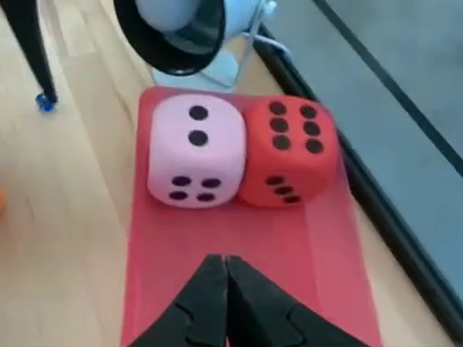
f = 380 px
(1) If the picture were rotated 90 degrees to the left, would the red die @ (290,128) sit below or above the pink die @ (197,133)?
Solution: above
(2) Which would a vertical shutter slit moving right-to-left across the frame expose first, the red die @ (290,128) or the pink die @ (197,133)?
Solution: the red die
